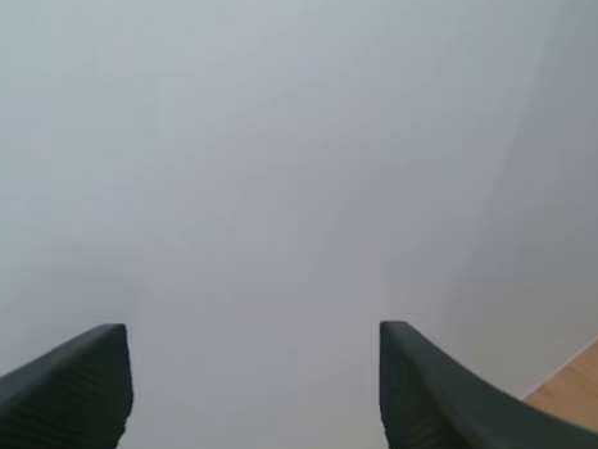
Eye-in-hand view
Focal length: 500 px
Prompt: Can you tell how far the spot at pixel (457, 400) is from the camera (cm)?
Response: 8.1 centimeters

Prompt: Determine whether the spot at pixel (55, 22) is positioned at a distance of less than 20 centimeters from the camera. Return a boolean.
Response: False

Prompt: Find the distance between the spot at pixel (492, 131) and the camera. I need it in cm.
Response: 53.4 centimeters

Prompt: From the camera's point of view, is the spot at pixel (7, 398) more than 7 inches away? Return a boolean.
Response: False

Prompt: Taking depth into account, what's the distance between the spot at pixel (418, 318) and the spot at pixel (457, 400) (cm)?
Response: 52.4 centimeters

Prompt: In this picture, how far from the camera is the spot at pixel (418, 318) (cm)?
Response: 58.5 centimeters

